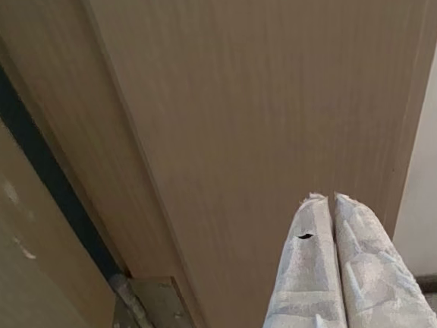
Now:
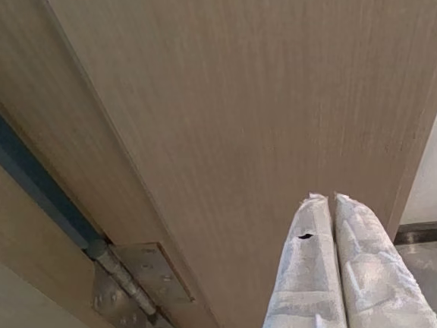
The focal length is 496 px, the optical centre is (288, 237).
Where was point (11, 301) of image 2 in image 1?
[44, 317]
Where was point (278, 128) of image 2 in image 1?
[281, 164]
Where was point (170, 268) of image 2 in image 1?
[181, 303]
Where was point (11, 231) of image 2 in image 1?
[54, 250]
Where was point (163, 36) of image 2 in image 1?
[194, 85]
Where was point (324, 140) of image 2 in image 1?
[319, 175]
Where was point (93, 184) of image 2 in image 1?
[122, 217]
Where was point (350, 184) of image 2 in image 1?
hidden
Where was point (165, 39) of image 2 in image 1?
[195, 88]
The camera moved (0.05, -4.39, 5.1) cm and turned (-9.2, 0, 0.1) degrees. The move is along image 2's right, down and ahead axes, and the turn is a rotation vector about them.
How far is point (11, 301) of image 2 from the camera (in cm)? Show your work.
In image 1: (44, 317)
Lens distortion: small
Corrected for the turn = (44, 317) rotated by (9.2, 0, -0.1) degrees = (47, 237)
Shift in y = 237 - 301 = -64 px
Pixels from centre = 237 - 237 = 0 px
Depth = (focal length * move down - pixels from centre * move ahead) / shift = (496 * (-4.39) - 0 * 5.1) / (-64) = (-2177.44 - 0) / (-64) = -2177.44 / (-64) = 34.0 cm
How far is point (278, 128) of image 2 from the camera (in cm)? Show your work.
In image 1: (281, 164)
Lens distortion: small
Corrected for the turn = (281, 164) rotated by (9.2, 0, -0.1) degrees = (281, 80)
Shift in y = 80 - 128 = -48 px
Pixels from centre = 80 - 237 = -157 px
Depth = (focal length * move down - pixels from centre * move ahead) / shift = (496 * (-4.39) - (-157) * 5.1) / (-48) = (-2177.44 - (-800.7)) / (-48) = -1376.74 / (-48) = 28.7 cm
